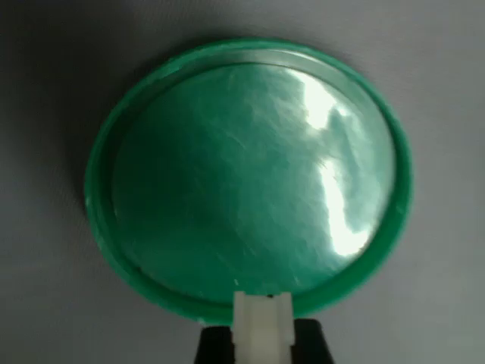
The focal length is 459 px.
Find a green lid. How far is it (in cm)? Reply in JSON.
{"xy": [250, 175], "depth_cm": 12.8}
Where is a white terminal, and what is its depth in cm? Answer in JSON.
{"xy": [261, 328], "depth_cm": 9.0}
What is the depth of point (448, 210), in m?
0.140
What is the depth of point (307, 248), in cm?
14.0
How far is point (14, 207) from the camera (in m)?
0.132
